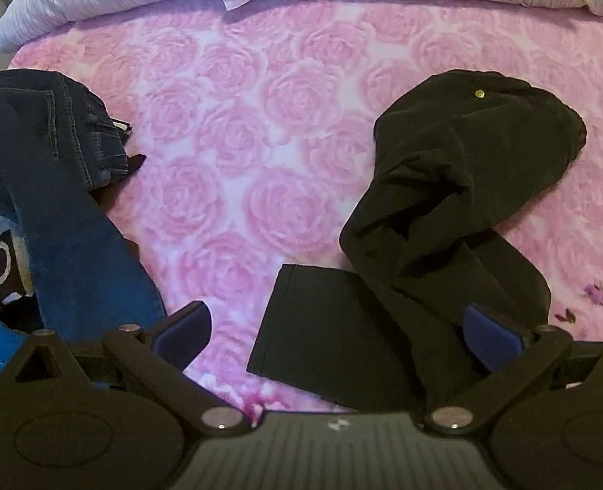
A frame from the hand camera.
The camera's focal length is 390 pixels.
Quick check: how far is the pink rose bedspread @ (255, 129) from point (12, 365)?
Approximately 54.4 centimeters.
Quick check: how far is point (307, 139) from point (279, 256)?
Approximately 18.2 centimeters.
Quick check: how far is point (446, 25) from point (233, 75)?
Approximately 41.4 centimeters.
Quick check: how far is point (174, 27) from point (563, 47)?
Approximately 80.3 centimeters.
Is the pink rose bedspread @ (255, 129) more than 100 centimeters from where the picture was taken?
No.
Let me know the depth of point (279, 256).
Approximately 49.4 centimeters.
